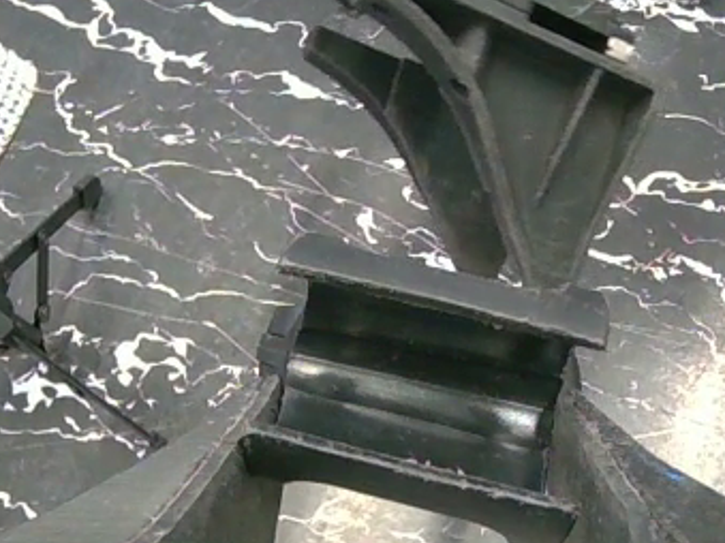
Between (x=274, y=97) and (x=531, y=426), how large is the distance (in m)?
0.42

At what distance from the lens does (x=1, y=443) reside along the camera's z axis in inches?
18.01

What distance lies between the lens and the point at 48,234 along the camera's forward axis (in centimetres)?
46.3

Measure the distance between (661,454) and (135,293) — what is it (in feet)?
0.99

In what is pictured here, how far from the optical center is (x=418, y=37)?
9.62 inches

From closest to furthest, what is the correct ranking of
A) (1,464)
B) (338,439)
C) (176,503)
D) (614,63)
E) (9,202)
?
1. (176,503)
2. (338,439)
3. (614,63)
4. (1,464)
5. (9,202)

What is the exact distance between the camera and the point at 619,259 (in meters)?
0.47

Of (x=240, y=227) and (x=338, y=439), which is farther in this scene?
(x=240, y=227)

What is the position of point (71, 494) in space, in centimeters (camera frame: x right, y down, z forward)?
(-15.1, 11.7, 44.3)

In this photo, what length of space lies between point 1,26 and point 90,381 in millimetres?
251

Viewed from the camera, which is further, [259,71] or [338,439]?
[259,71]

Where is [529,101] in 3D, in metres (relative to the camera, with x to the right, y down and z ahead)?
(0.053, -0.053, 0.261)

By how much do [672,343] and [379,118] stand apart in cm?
22.3

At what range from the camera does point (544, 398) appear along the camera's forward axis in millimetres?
129

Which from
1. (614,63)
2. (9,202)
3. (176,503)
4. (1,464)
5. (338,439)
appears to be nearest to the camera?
(176,503)

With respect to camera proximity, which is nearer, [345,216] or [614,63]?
[614,63]

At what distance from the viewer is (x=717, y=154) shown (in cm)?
48.7

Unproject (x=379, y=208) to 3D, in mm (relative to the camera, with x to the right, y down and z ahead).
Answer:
(11, -36, 491)

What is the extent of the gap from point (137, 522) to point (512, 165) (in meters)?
0.20

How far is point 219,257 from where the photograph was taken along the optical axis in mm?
488

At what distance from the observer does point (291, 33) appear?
1.776ft

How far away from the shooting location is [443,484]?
0.11 m

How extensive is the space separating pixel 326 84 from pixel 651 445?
28.7cm
